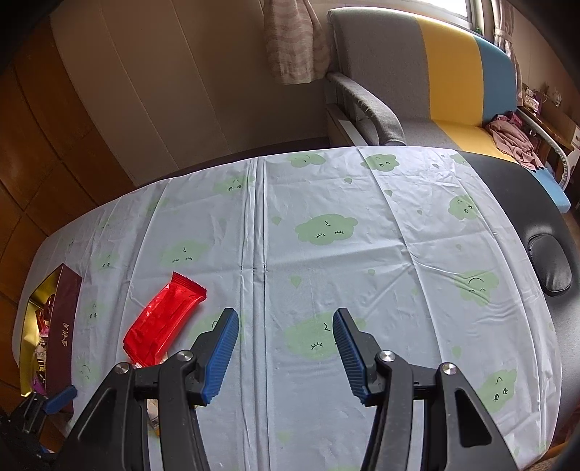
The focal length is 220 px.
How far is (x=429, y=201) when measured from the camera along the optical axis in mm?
250

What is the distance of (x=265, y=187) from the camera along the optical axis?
0.312 metres

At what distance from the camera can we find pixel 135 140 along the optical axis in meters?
1.057

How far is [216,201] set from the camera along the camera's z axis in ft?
1.035

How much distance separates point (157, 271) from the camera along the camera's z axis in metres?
0.263

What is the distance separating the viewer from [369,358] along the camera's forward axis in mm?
75

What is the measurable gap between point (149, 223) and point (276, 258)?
0.789 ft

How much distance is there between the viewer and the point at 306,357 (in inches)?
7.15

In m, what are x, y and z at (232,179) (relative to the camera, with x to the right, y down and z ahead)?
(-0.085, -0.119, 0.340)

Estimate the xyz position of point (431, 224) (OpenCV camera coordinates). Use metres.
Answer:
(0.182, -0.036, 0.232)

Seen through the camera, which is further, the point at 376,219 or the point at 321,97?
the point at 321,97

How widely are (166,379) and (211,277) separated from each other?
0.623 feet

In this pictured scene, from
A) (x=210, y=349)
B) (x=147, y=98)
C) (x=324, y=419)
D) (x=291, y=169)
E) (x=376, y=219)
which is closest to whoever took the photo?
(x=210, y=349)

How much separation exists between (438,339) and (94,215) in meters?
0.708

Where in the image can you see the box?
(62,326)

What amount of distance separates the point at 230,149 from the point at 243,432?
4.474ft

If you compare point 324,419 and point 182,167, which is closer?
point 324,419

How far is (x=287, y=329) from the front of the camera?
0.654ft

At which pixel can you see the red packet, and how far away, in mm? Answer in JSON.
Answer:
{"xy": [163, 322], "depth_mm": 193}
